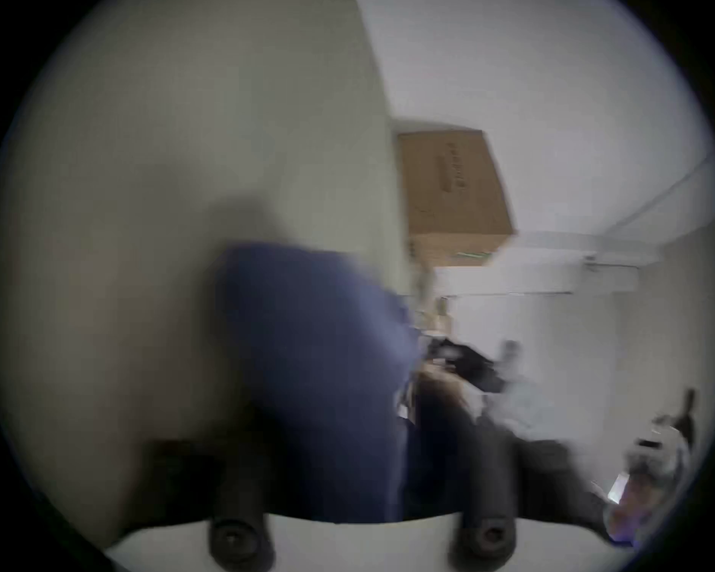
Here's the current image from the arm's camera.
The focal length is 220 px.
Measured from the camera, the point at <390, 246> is 0.494 m away.
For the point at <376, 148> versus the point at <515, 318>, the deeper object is the point at <515, 318>.
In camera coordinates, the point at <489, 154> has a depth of 0.812 m.
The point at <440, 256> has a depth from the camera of 1.064 m.
